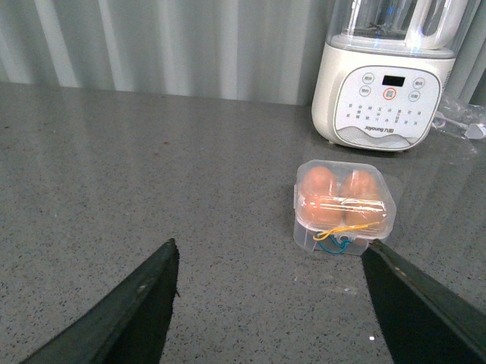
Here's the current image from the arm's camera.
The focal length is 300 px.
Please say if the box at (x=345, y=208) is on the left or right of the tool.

Right

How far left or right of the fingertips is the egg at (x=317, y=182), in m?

Right: 0.076 m

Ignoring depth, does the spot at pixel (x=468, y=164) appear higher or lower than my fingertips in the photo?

Higher

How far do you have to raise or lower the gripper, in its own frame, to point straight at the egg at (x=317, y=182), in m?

Down: 0.097 m

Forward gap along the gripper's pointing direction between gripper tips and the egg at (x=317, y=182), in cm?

About 22.0 cm

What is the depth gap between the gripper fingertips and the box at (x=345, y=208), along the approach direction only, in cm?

About 17.5 cm

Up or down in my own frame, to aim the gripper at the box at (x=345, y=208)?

Down

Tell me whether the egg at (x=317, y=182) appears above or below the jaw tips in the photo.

Above

